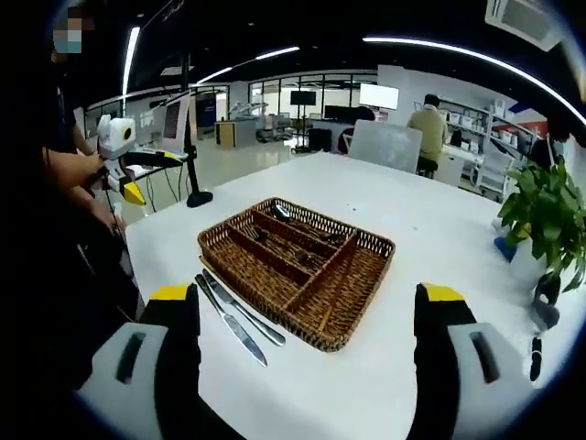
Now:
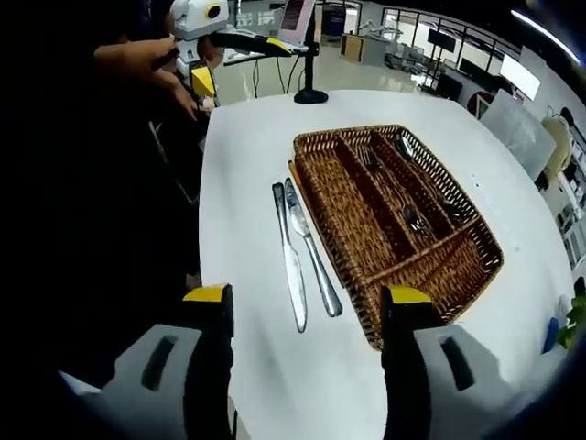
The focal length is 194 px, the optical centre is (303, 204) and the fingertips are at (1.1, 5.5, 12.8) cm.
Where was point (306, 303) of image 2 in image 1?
[257, 346]
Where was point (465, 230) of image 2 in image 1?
[349, 244]
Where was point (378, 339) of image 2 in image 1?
[320, 341]
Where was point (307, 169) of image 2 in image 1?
[213, 255]
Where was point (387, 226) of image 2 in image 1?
[286, 271]
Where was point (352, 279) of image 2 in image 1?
[275, 312]
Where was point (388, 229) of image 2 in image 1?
[288, 273]
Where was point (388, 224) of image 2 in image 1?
[286, 269]
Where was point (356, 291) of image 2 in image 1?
[284, 319]
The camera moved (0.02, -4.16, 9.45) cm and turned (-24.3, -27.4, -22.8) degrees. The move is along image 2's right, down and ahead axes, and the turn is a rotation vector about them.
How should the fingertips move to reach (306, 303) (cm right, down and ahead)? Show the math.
Same point in image 1: (257, 346)
Lens distortion: too large to triangulate
Depth ~ 21.2 cm
Right of the camera ~ 0.4 cm
Down from the camera ~ 12.0 cm
Offset = (right, down, depth) - fingertips = (0.4, 12.0, 21.2) - (1.1, 5.5, 12.8) = (-0.7, 6.5, 8.4) cm
Between the fingers? no
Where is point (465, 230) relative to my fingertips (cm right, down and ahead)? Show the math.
Same point in image 1: (349, 244)
Lens distortion: too large to triangulate
Depth ~ 22.6 cm
Right of the camera ~ 25.8 cm
Down from the camera ~ 4.2 cm
Offset = (right, down, depth) - fingertips = (25.8, 4.2, 22.6) - (1.1, 5.5, 12.8) = (24.7, -1.3, 9.8) cm
Between the fingers? no
